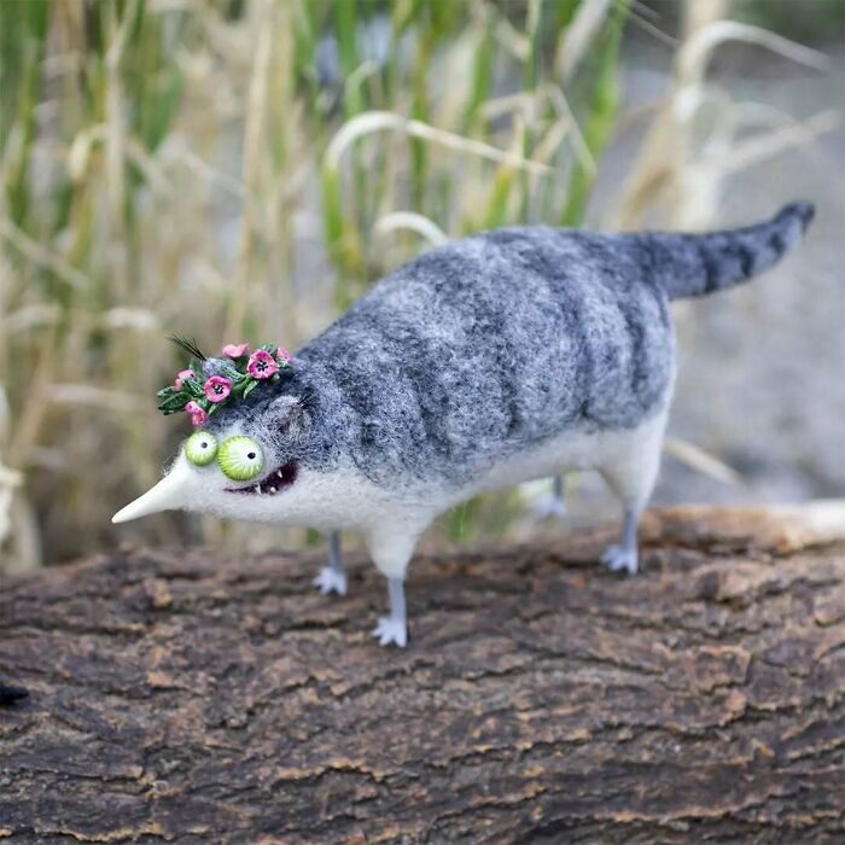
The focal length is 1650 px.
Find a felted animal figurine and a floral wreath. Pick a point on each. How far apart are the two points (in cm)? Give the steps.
Felted animal figurine: pixel (456, 391), depth ≈ 47.8 cm
Floral wreath: pixel (223, 383), depth ≈ 45.7 cm
Difference in the image plane ≈ 6.5 cm
Depth difference = 47.8 - 45.7 = 2.1 cm
Distance = sqrt(difference in the image plane^2 + depth difference^2) = sqrt(6.5^2 + 2.1^2) = 6.8 cm
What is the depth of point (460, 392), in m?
0.48
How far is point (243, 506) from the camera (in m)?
0.47
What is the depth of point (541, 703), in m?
0.52
